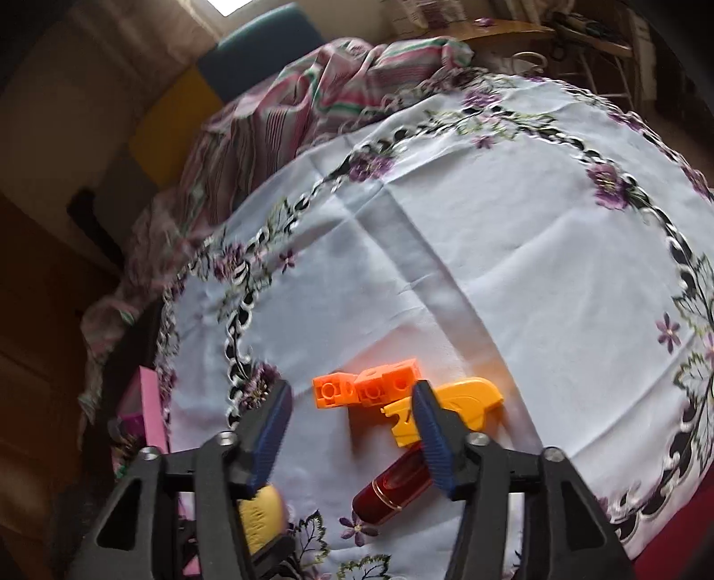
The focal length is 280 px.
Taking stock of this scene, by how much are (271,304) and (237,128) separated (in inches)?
16.54

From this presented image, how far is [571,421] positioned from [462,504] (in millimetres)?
81

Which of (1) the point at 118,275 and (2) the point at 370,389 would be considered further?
(1) the point at 118,275

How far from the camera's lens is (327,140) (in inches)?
14.64

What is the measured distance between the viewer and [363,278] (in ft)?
0.765

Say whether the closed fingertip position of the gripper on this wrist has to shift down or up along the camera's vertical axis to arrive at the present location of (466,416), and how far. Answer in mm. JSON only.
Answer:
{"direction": "down", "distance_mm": 18}

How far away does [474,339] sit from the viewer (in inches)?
6.55

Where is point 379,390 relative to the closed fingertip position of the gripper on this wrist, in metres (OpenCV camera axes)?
(0.016, 0.011, 0.032)

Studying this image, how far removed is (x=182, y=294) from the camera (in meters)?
0.389

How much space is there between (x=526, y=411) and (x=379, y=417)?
97 millimetres

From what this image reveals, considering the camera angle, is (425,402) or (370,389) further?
(370,389)

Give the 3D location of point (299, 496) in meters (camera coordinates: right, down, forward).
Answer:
(-0.039, 0.140, 0.171)

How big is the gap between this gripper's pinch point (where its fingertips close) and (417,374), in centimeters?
5.0

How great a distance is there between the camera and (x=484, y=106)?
10.22 inches

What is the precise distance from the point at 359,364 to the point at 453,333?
0.072m

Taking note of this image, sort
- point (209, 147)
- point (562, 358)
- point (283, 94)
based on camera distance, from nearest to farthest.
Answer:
point (562, 358) < point (283, 94) < point (209, 147)

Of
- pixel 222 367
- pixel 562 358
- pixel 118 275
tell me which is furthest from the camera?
pixel 118 275

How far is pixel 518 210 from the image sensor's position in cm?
18.8

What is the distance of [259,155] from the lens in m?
0.445

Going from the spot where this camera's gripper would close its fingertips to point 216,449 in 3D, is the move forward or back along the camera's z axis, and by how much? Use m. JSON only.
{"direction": "back", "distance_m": 0.065}

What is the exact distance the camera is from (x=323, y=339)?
226 millimetres

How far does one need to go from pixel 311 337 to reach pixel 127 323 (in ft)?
2.118

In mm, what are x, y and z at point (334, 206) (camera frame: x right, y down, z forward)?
(-18, -119, 293)

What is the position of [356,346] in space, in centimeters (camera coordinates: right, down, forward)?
(0.4, 2.7, 20.8)

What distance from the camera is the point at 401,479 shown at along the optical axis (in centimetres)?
12.8

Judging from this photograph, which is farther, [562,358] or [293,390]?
[293,390]

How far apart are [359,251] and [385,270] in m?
0.038
